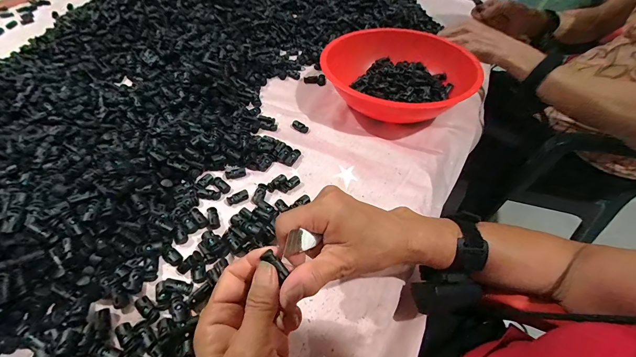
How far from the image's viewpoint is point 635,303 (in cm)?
25.7

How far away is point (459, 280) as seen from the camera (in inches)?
11.92

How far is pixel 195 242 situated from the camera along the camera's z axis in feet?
1.112

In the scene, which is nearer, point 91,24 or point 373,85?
point 373,85

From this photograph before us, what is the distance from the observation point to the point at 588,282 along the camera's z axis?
0.280 metres

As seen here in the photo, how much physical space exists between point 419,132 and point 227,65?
0.339m

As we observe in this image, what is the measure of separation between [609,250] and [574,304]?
62 mm

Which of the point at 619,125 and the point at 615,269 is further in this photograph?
the point at 619,125

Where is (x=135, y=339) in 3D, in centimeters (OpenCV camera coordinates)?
(-16.6, 14.7, 26.7)

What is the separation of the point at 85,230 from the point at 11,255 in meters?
0.057

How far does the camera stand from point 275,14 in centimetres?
67.9

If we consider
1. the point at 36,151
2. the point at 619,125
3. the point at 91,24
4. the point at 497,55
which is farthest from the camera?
the point at 91,24

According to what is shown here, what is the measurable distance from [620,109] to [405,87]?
0.990ft

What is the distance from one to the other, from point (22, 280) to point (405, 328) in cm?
37.7

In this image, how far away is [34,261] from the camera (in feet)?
0.919

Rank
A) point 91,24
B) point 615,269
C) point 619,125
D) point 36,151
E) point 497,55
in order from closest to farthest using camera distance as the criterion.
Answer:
point 615,269, point 36,151, point 619,125, point 497,55, point 91,24

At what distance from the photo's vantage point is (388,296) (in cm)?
30.4

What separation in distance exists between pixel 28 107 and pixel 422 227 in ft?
1.956

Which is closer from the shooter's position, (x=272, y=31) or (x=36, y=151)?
(x=36, y=151)

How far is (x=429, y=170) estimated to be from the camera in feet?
1.360

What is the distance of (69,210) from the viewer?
11.99 inches

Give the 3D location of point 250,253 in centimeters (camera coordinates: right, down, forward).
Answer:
(-5.3, 5.9, 23.2)

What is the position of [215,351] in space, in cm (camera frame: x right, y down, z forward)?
(-6.6, 11.2, 19.1)
